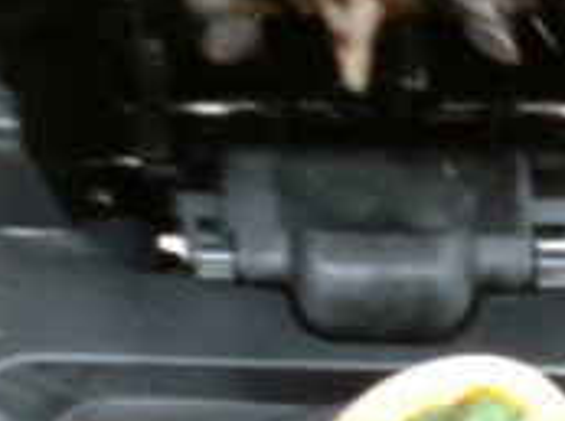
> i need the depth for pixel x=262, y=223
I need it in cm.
~9.9cm
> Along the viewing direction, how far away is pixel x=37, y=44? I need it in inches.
~4.6in
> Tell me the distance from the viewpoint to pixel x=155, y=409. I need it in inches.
~5.2in
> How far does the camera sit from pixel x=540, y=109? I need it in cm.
~13.6cm
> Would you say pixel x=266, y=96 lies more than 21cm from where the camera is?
nope
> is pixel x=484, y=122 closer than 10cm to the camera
nope
